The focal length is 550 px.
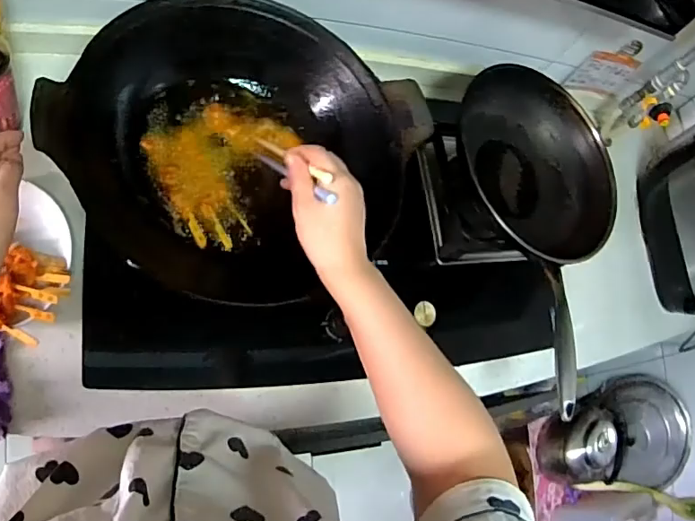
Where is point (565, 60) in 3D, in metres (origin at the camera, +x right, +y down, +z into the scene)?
(0.418, -0.339, 0.914)

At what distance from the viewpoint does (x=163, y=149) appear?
1.921 feet

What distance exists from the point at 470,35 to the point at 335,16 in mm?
240

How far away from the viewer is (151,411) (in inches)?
23.72

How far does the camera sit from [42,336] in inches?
22.00

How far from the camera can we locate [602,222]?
805 mm

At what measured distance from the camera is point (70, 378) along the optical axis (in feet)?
1.841

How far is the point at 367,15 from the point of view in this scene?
2.398ft

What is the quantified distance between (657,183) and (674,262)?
6.48 inches

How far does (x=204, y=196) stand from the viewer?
591 millimetres

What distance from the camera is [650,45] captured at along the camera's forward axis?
960 millimetres

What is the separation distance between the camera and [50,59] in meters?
0.652

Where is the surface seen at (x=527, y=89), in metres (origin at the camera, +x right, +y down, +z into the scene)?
(0.296, -0.252, 0.814)

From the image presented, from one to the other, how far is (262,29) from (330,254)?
31.1 cm

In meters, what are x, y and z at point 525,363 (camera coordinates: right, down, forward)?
(0.287, 0.169, 0.838)
